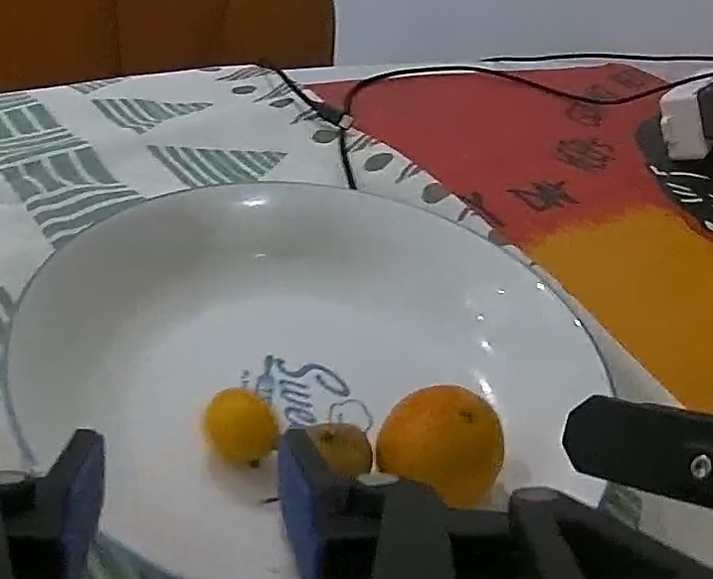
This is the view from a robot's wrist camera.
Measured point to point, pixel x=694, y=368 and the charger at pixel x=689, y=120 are 28.9 centimetres apart.
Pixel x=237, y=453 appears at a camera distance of 22.8 centimetres.
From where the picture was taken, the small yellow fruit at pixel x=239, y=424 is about 22.5 centimetres away.
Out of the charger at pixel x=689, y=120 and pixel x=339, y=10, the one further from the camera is pixel x=339, y=10.
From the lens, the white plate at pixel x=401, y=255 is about 31.9 centimetres away.
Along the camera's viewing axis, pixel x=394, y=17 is 116.9 centimetres out.
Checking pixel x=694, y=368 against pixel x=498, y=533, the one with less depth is pixel x=498, y=533.
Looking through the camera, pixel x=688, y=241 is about 46.1 centimetres away.
